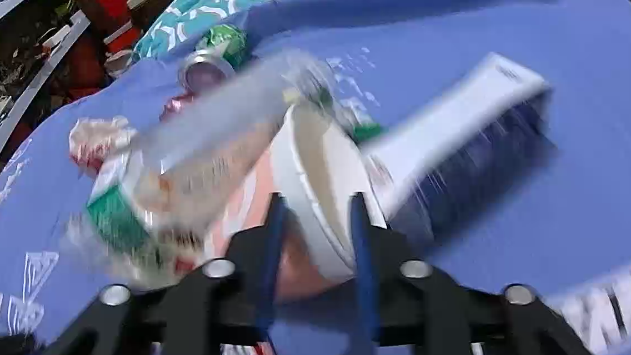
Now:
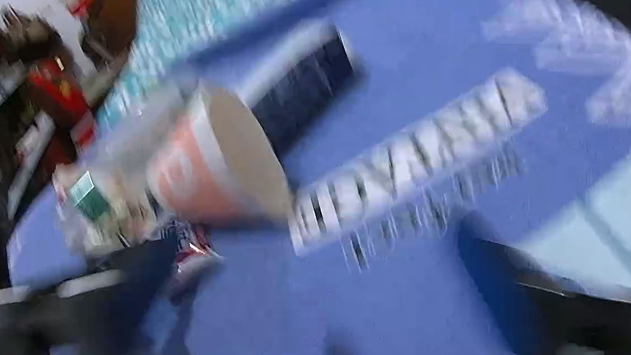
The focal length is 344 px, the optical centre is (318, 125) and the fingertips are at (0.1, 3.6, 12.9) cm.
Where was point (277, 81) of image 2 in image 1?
[472, 136]
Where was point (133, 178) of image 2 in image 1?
[193, 195]
